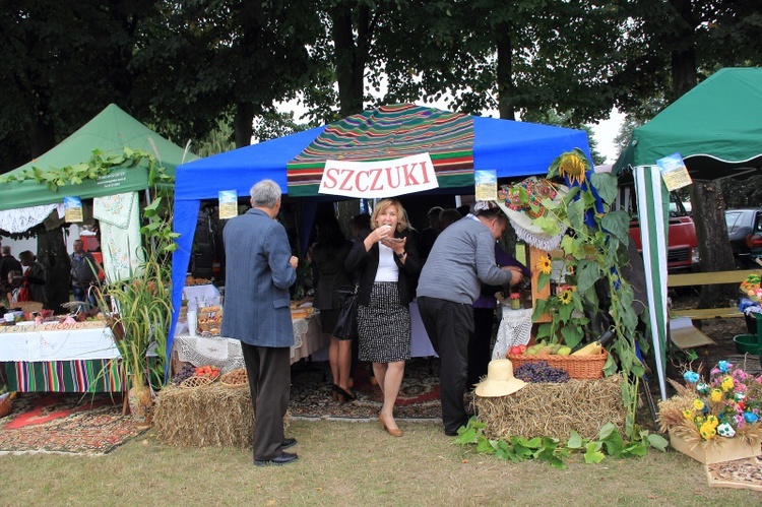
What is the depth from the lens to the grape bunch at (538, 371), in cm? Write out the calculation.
Edge pixels: (513, 372), (567, 372)
Real size across the line of sight ≈ 35.9 cm
Apparent size = 567 − 513 = 54 px
Focal length ≈ 640 px
Distance = focal length × real size ÷ apparent size = 640 × 35.9 ÷ 54 = 425.5 cm
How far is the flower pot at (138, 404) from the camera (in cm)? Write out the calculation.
Edge pixels: (144, 385), (144, 422)
Real size across the line of sight ≈ 30.3 cm
Apparent size = 422 − 385 = 37 px
Distance = focal length × real size ÷ apparent size = 640 × 30.3 ÷ 37 = 524.1 cm
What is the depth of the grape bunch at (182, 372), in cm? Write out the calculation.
Edge pixels: (192, 364), (175, 383)
Real size across the line of sight ≈ 19.7 cm
Apparent size = √((192 − 175)² + (383 − 364)²) = 25 px
Distance = focal length × real size ÷ apparent size = 640 × 19.7 ÷ 25 = 504.3 cm
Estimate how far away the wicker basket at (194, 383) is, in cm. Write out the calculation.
Edge pixels: (179, 384), (214, 381)
Real size across the line of sight ≈ 26.3 cm
Apparent size = √((214 − 179)² + (384 − 381)²) = 35 px
Distance = focal length × real size ÷ apparent size = 640 × 26.3 ÷ 35 = 480.9 cm
